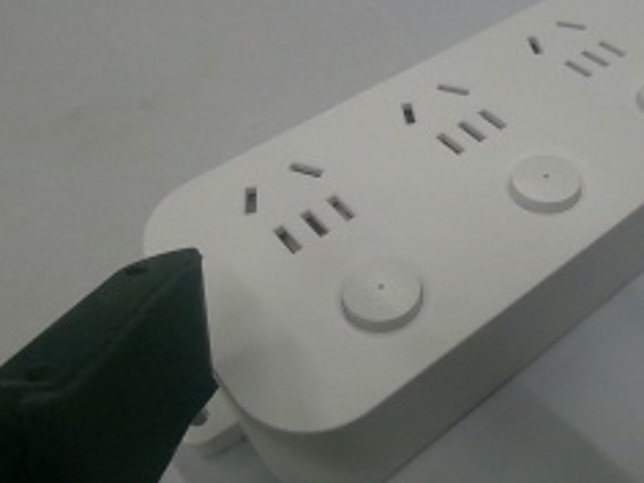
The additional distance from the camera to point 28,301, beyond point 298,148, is 2.3 cm.
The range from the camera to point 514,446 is 11.8 cm.
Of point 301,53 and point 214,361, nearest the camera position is point 214,361.
